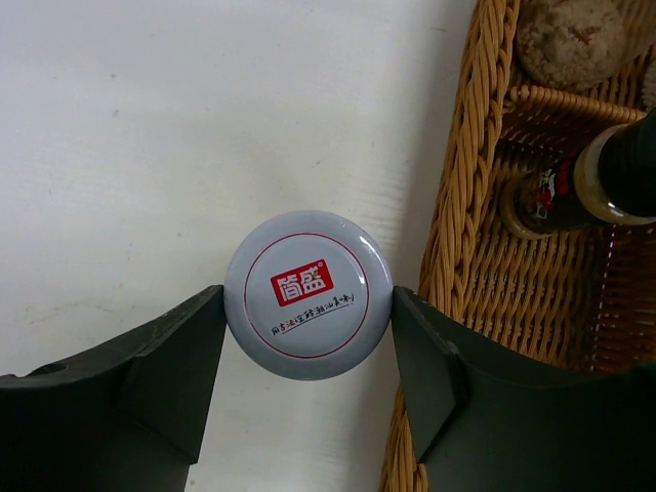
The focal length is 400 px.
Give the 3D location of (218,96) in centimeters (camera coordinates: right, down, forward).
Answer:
(-6.3, -9.6, 24.7)

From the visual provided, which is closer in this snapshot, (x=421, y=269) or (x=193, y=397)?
(x=193, y=397)

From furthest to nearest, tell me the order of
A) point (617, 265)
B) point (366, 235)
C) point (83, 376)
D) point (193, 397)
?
point (617, 265) → point (366, 235) → point (193, 397) → point (83, 376)

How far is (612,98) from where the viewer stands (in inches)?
9.40

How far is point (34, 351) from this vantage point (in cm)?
23.4

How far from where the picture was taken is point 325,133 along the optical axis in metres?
0.245

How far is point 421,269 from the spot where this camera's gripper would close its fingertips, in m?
0.107

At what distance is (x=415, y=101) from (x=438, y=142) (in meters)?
0.029

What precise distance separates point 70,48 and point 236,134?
120 millimetres

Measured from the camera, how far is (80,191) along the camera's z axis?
0.793 ft

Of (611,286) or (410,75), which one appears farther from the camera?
(410,75)

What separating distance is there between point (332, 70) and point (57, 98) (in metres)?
0.172

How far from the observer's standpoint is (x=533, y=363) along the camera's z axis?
7.6 cm

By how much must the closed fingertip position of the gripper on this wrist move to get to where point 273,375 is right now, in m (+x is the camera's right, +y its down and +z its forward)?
(-0.023, 0.056, 0.084)

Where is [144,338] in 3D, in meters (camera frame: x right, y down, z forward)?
(-0.042, 0.021, 0.094)

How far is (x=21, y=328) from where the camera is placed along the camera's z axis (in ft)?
0.770

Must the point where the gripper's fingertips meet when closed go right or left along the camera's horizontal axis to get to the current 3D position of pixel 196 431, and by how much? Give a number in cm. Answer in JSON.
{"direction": "left", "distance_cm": 3.1}

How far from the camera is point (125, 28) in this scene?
0.251 m

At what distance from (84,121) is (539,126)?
0.265 m

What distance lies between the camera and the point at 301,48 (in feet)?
0.819

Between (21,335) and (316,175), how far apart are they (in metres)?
0.200

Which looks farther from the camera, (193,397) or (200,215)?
(200,215)

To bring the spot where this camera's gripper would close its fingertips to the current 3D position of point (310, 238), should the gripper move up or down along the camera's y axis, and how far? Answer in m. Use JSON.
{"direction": "up", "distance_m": 0.021}

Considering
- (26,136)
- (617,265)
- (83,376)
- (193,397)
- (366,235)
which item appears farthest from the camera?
(26,136)

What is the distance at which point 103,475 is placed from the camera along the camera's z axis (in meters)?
0.071

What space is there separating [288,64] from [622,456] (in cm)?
25.6

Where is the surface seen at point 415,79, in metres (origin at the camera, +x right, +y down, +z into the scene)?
(0.059, -0.108, 0.248)
